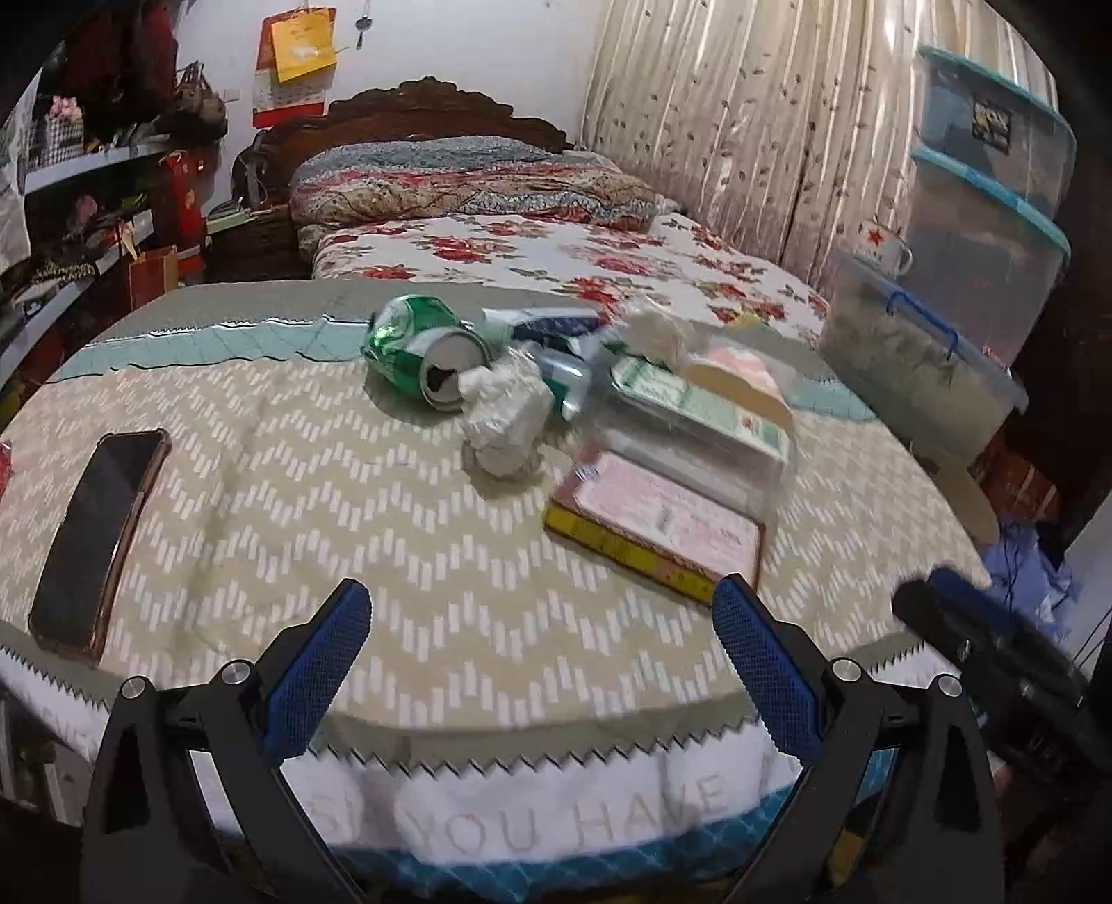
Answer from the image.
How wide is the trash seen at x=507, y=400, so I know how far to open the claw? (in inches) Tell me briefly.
roughly 2.2 inches
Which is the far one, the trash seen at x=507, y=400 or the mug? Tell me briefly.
I think the mug.
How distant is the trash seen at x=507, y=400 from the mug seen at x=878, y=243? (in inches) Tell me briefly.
approx 30.9 inches
